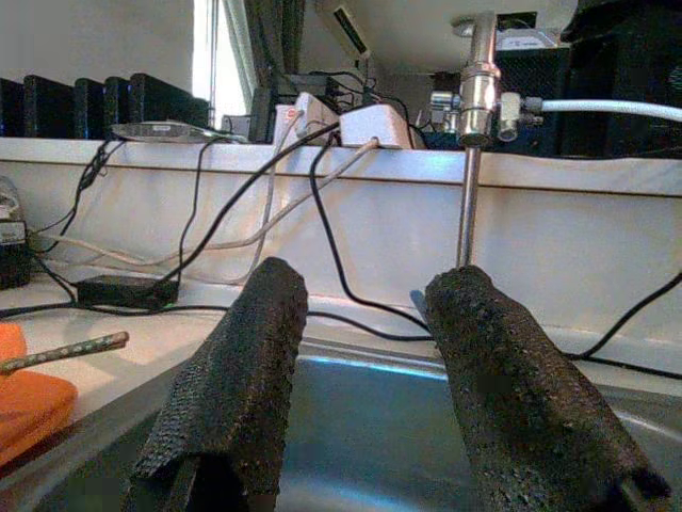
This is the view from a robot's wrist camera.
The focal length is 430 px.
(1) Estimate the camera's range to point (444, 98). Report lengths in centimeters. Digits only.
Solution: 29.9
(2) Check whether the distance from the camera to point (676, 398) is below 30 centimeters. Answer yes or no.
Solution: No
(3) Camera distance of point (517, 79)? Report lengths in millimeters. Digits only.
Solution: 586
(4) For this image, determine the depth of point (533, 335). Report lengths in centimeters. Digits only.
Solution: 7.4
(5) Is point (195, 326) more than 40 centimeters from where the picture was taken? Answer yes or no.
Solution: Yes
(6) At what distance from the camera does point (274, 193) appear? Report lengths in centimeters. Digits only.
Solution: 57.9
